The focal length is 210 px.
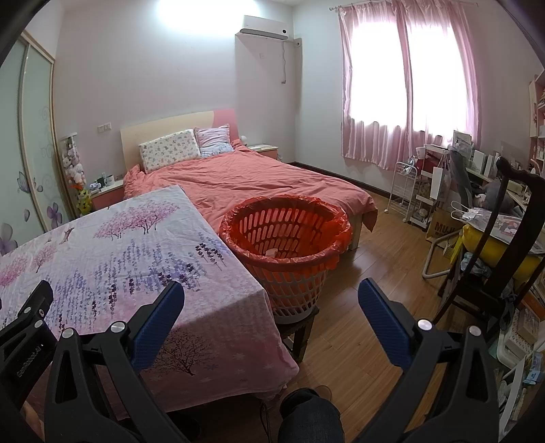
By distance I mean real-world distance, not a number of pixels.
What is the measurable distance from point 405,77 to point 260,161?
1.864 meters

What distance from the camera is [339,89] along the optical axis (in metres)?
2.345

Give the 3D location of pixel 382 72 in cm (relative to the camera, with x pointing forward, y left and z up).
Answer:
(173.3, -127.0, 173.4)

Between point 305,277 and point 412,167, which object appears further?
point 412,167

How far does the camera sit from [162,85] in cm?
184.5

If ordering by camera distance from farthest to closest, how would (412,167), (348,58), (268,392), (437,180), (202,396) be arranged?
(348,58), (412,167), (437,180), (268,392), (202,396)

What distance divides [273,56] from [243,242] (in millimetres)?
3196

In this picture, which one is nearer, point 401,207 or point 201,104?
point 401,207

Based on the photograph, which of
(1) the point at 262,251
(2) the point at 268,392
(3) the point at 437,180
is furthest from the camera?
(3) the point at 437,180

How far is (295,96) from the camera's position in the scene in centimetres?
296.1

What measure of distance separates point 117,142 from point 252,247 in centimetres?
232.4

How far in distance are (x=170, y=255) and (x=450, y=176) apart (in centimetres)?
200.0

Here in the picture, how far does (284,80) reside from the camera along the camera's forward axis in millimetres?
2743

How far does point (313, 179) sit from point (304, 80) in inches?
91.31

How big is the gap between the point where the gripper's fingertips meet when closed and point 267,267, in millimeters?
227

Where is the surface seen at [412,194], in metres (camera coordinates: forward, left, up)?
(1.728, -1.373, 0.268)

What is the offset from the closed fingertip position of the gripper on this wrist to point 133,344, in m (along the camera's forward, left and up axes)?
(-0.072, 0.054, -0.010)

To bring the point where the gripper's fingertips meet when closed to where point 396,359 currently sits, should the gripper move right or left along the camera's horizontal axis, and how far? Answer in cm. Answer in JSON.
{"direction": "right", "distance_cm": 5.0}

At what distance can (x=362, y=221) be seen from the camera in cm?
138.9

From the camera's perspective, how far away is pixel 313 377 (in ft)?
2.330

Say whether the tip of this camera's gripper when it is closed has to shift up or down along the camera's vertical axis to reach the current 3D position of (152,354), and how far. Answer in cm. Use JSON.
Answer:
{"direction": "down", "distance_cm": 2.1}

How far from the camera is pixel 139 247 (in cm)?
36.5

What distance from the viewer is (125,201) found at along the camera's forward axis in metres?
0.585

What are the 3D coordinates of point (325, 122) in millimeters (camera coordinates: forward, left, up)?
(2751, -772, 1447)

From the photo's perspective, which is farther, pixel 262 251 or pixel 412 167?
pixel 412 167

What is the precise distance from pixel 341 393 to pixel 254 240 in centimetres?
74.8

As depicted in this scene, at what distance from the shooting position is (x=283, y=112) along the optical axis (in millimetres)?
2983
